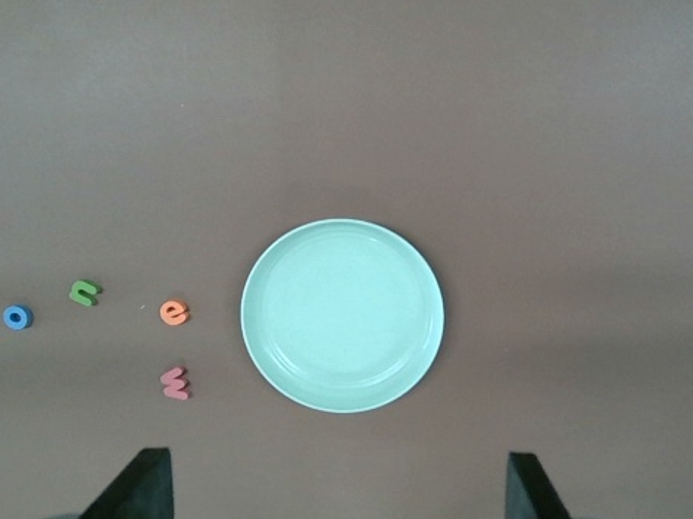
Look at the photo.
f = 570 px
Of the point at [406, 485] and the point at [584, 156], the more distant from the viewpoint is the point at [406, 485].
The distance from the camera to the round mint-green plate at [342, 316] is 57.9 centimeters.
The point at [592, 468] sits 59.5 centimeters from the camera.
The distance separating the round mint-green plate at [342, 316] and the point at [484, 13] is roughly 31.9 centimeters.
The real-world distance between the point at [327, 281] and the point at [353, 91] is approximately 18.5 centimeters.
